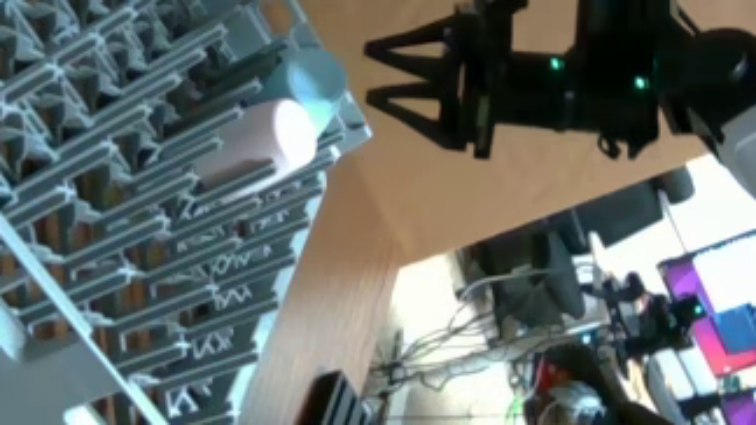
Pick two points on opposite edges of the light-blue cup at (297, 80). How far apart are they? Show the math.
Actual size ≈ 6.7 cm
Edge pixels: (273, 69), (338, 99)
Size in the image = √((338 − 273)² + (99 − 69)²) = 72 px
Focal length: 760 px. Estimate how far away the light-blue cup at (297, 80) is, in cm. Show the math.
Depth = focal length × actual size / size in the image = 760 × 6.7 / 72 = 70.7 cm
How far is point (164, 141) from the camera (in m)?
0.610
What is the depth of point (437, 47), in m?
0.676
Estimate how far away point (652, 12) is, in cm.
53.5
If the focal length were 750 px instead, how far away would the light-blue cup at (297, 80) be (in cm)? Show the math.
Depth = focal length × actual size / size in the image = 750 × 6.7 / 72 = 69.8 cm
